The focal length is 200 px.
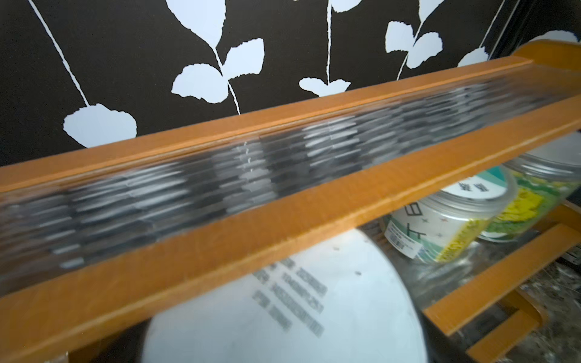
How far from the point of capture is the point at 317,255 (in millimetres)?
73

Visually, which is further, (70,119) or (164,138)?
(70,119)

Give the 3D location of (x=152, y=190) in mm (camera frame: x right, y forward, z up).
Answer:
(-64, 98, -6)

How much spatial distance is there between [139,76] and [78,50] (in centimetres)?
7.1

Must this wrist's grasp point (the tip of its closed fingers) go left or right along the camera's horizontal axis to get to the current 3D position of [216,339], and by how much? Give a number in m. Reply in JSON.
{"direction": "left", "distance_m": 0.019}

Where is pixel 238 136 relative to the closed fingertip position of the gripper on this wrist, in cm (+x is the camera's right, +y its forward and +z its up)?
(-3.1, 3.6, 7.4)

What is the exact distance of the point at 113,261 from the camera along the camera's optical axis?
2.60 inches

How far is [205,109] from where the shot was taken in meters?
0.378

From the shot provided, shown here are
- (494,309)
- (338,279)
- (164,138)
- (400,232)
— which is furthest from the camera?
(494,309)

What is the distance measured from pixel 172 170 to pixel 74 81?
335 millimetres

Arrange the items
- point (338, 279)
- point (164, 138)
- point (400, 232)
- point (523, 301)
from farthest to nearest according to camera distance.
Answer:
point (523, 301)
point (400, 232)
point (164, 138)
point (338, 279)

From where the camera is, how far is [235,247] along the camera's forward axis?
68mm

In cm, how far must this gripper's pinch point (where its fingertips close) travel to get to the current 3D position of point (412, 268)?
17.1

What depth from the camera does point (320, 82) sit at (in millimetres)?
420

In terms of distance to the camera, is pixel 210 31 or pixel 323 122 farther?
pixel 210 31

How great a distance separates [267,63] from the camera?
1.206 ft

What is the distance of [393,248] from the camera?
217 mm

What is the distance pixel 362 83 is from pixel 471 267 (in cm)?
37.5

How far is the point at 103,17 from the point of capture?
269 millimetres

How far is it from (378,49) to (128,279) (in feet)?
1.670

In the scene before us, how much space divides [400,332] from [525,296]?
0.391 metres

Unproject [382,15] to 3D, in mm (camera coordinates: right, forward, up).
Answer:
(182, 381, 283)

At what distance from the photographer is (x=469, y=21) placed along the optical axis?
1.473ft

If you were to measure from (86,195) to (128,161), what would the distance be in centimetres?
2.4

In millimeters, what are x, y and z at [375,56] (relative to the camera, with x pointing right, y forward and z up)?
(188, 425, 234)

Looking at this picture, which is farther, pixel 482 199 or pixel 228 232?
pixel 482 199

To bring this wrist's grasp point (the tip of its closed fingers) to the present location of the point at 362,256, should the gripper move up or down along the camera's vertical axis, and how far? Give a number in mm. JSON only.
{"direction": "up", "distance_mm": 24}
